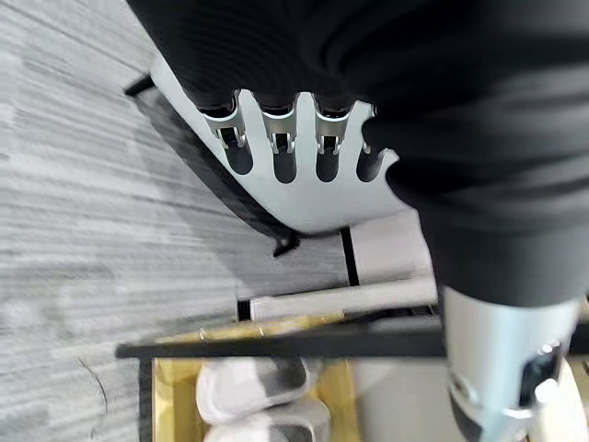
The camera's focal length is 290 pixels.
**How far is pixel (107, 248) from where the picture was taken?**
About 586 millimeters.

**How far is pixel (292, 20) from where the picture was taken?**
About 61 millimeters.

**How far is pixel (209, 52) from where the picture was taken?**
About 76 millimeters.

